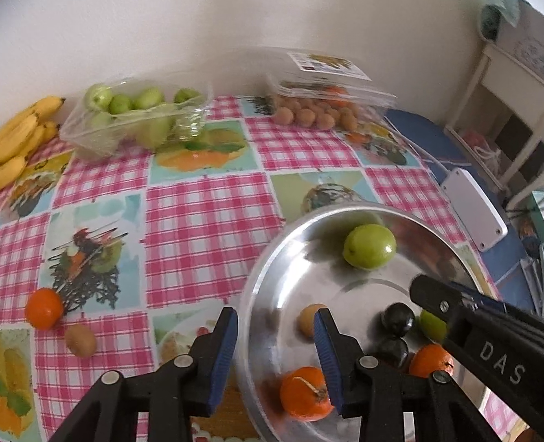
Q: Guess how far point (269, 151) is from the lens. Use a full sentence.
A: Relative to the camera, point (269, 151) sits at a depth of 280 millimetres.
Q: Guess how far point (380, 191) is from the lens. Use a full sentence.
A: Relative to the camera, point (380, 191) sits at a depth of 274 millimetres.
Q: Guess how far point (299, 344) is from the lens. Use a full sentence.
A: Relative to the camera, point (299, 344) sits at a depth of 163 millimetres.
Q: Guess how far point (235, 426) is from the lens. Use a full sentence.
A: Relative to the camera, point (235, 426) sits at a depth of 123 millimetres.
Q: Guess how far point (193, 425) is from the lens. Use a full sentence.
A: Relative to the camera, point (193, 425) sits at a depth of 118 millimetres.
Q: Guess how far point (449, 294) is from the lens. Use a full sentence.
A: Relative to the camera, point (449, 294) sits at a depth of 103 millimetres.
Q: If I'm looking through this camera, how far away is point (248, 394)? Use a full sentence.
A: The distance between the lens and point (248, 394) is 113 millimetres.
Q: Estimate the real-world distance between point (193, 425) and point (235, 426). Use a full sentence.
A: In the real scene, point (193, 425) and point (235, 426) are separated by 29 millimetres, point to point.
